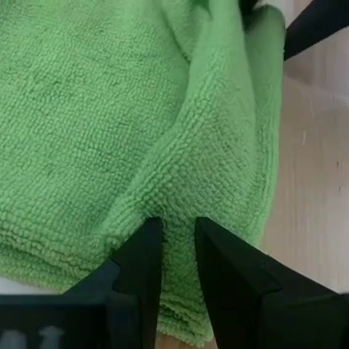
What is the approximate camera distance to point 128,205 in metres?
0.11

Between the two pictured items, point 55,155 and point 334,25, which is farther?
point 334,25

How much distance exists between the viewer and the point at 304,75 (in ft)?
0.58

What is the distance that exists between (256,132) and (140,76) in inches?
2.23

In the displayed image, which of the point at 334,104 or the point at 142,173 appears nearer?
the point at 142,173

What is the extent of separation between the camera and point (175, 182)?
4.29 inches

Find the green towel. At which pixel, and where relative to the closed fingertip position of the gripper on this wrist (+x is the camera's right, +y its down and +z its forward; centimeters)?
(47, 136), offset (-5.1, -3.6, 1.1)

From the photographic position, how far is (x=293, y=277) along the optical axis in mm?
66

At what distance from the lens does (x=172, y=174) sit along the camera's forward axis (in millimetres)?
109

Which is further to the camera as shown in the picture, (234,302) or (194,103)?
(194,103)

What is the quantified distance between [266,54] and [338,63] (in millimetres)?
56

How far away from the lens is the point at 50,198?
11.1 cm

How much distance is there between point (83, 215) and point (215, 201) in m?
0.05

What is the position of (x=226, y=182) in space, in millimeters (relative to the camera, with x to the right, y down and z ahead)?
(19, 3, 120)

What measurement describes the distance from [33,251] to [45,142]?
0.04 metres

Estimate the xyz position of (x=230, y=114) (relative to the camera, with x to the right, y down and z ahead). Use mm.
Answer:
(22, -23, 126)

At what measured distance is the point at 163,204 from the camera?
0.352 feet

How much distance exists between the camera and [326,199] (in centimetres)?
14.9
